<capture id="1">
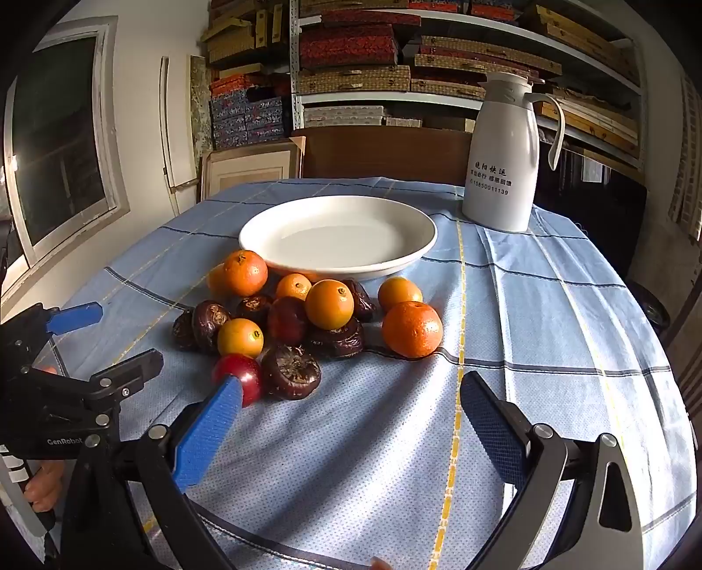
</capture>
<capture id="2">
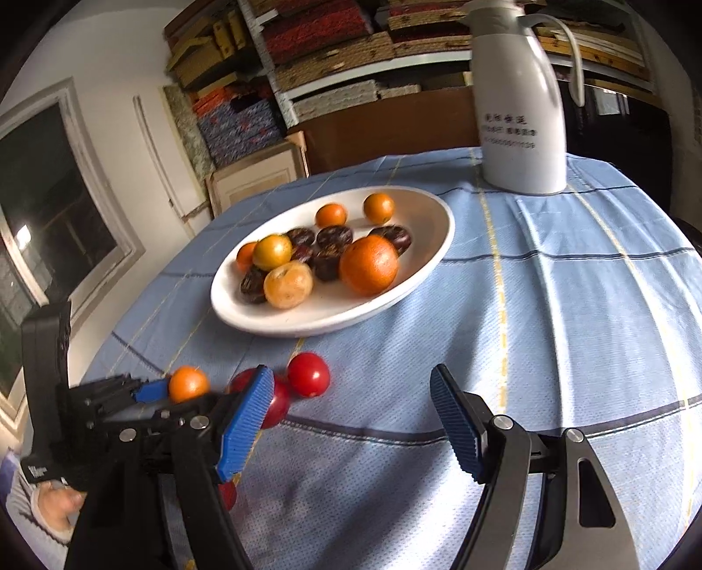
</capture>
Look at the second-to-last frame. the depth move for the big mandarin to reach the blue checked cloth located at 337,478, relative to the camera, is closer
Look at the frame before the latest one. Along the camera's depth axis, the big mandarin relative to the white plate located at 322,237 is closer.
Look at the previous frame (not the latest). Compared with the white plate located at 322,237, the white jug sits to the right in the photo.
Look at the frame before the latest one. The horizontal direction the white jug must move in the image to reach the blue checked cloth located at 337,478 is left.
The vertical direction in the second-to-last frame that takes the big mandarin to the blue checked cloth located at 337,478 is down.
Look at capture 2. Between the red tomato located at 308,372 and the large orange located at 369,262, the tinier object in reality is the red tomato.
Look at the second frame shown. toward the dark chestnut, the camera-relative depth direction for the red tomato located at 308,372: farther
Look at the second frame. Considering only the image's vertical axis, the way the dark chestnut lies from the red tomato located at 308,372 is up.
